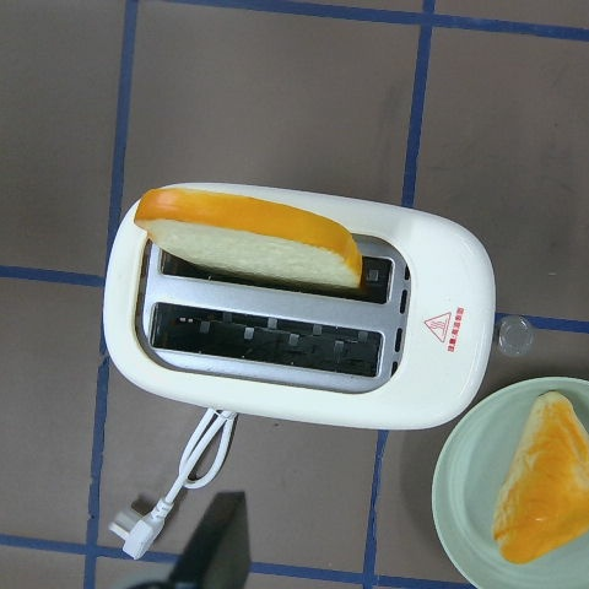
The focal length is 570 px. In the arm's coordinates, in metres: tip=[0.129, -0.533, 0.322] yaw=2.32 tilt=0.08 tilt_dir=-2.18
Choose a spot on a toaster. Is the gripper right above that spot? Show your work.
Toaster: pixel (387, 355)
Going straight down, the gripper lands at: (402, 396)
Offset right in the picture ≈ -0.008 m
Offset up in the picture ≈ 0.022 m
Picture right, in the arm's axes = (cos(yaw), sin(yaw)) = (cos(2.32), sin(2.32)) = (-0.681, 0.732)
Picture up, in the arm's axes = (-sin(yaw), cos(yaw)) = (-0.732, -0.681)
Move = offset right * picture right + offset up * picture up = -0.008 * (-0.681, 0.732) + 0.022 * (-0.732, -0.681) = (-0.011, -0.021) m
Goal = tip + move = (0.129, -0.533) + (-0.011, -0.021) = (0.118, -0.554) m
Length of the move = sqrt((-0.011)^2 + (-0.021)^2) = 0.024 m
Lined up (within 0.02 m)? 0.024 >= 0.02, so no
